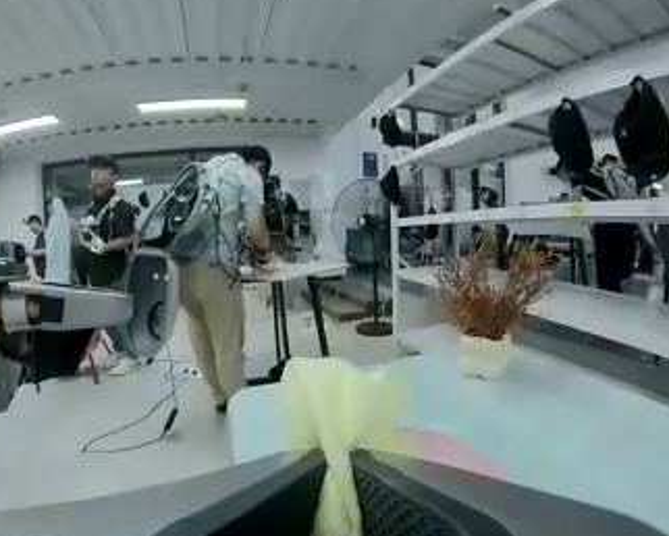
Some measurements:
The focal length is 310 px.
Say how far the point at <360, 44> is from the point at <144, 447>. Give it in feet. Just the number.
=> 12.0
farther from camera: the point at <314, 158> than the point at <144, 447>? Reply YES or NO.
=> YES
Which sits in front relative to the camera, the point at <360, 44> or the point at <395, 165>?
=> point at <395, 165>
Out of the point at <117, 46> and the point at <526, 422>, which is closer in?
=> point at <526, 422>
